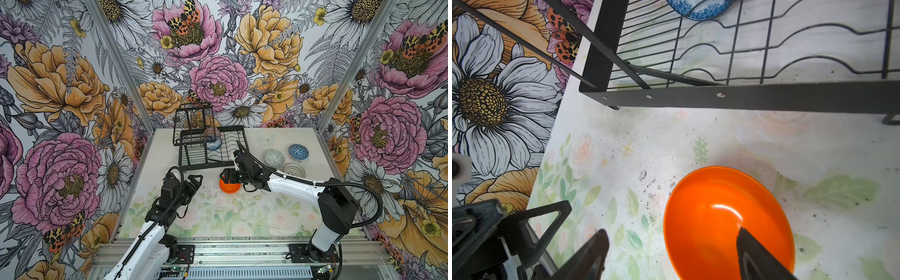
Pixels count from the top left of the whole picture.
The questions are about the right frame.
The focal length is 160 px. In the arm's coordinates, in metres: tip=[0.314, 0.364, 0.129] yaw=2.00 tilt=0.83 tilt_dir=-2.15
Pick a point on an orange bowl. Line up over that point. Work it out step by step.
Orange bowl: at (726, 218)
Going straight down, the gripper lands at: (718, 210)
Gap right in the image ~ 0.008 m
Gap up in the image ~ -0.008 m
Image right, in the arm's axes = (cos(yaw), sin(yaw)) = (cos(2.00), sin(2.00)) = (-0.416, 0.909)
Image up, in the arm's axes = (-sin(yaw), cos(yaw)) = (-0.909, -0.416)
Move = gap right * image right + gap up * image up = 0.008 * (-0.416, 0.909) + (-0.008) * (-0.909, -0.416) = (0.004, 0.011) m
Goal = tip + move = (0.314, 0.364) + (0.004, 0.011) = (0.318, 0.375) m
Length of the move = sqrt(0.004**2 + 0.011**2) = 0.012 m
Lined up before moving (within 0.02 m)? 0.012 < 0.02, so yes
